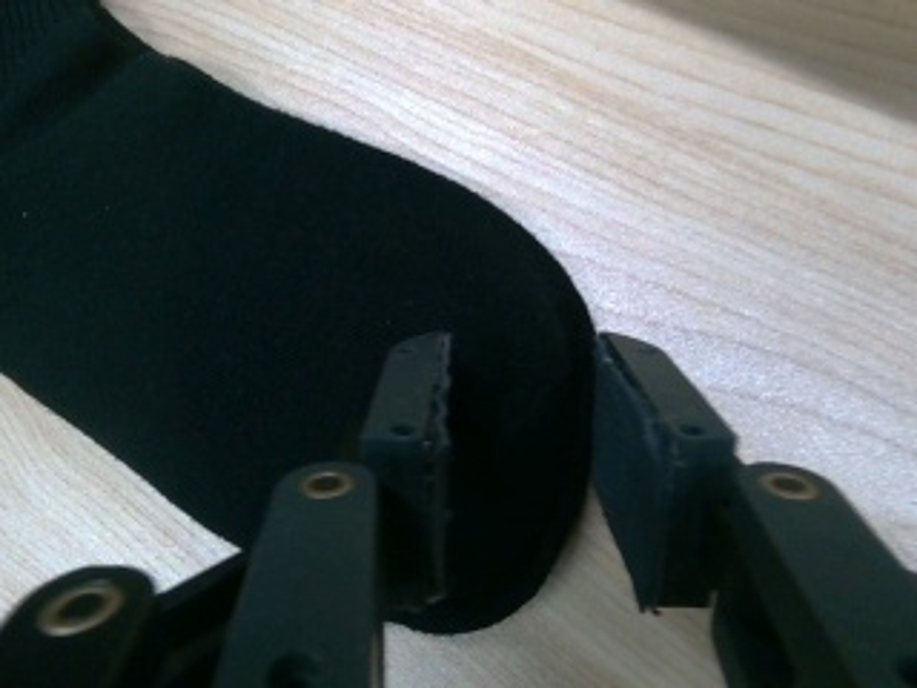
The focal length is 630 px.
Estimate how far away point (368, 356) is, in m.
0.109
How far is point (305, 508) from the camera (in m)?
0.065
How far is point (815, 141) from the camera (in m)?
0.115
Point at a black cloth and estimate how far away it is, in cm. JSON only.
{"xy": [150, 245], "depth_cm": 13.3}
